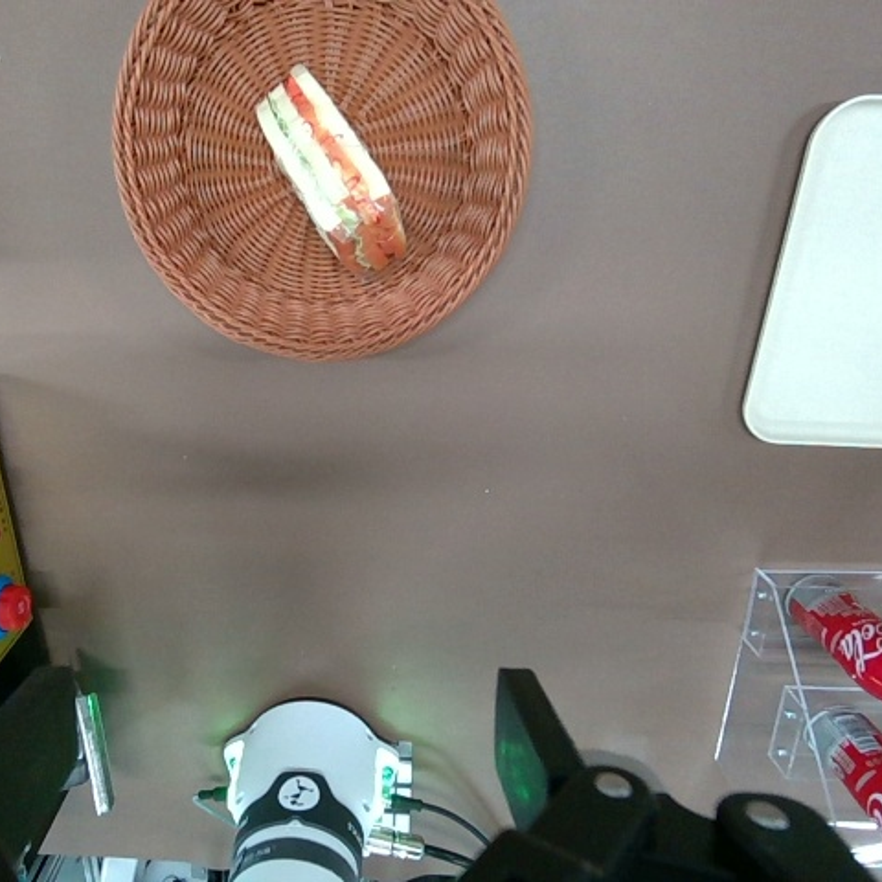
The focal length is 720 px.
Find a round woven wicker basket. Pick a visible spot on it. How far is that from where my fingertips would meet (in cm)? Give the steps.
Where the fingertips would meet: pixel (291, 679), depth ≈ 16.3 cm
Round woven wicker basket: pixel (182, 258), depth ≈ 54.4 cm
Ahead = object depth − fingertip depth = 54.4 − 16.3 = 38.1 cm
Right of the fingertips ≈ -11.2 cm
Down from the fingertips ≈ -20.0 cm
Distance = √(ahead² + right² + down²) = √(38.1² + (-11.2)² + (-20.0)²) = 44.5 cm
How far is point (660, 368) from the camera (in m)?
0.596
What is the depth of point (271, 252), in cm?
56.5
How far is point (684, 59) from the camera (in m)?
0.509
